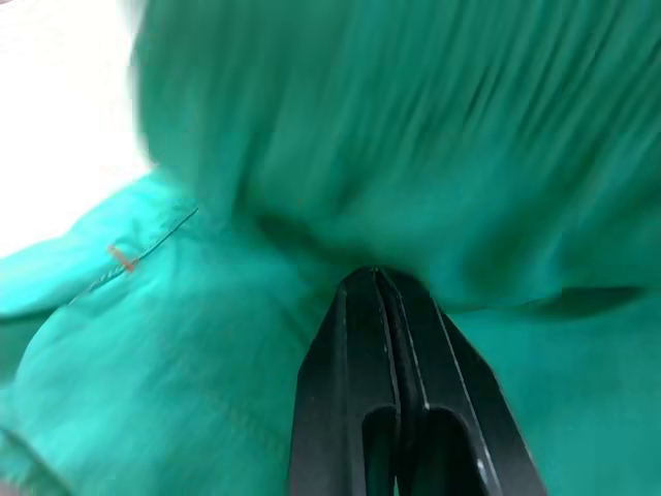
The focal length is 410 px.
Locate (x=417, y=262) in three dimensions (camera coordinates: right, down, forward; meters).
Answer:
(0.017, 0.003, 0.081)

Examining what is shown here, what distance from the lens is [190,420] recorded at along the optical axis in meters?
0.087

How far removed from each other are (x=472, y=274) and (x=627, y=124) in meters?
0.037

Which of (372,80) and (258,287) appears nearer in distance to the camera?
(372,80)

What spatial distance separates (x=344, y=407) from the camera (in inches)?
2.25

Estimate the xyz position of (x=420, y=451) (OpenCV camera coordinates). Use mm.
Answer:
(14, 31, 61)

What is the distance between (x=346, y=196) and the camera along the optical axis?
0.257 ft

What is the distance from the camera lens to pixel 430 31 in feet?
0.198

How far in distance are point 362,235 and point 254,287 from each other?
3.5 cm

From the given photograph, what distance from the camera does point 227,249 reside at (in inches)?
4.16

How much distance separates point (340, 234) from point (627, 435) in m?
0.069

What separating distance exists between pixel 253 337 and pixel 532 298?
6.4 centimetres

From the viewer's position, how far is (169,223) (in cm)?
11.4

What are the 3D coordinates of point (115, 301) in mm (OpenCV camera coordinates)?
(-55, 14, 104)

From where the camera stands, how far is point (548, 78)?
0.201 ft

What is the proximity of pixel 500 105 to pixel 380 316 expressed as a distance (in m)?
0.040

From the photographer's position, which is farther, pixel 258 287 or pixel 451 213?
pixel 258 287

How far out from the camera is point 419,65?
6.3 cm

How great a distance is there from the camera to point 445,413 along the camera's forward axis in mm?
57

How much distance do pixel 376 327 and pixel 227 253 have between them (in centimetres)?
5.2
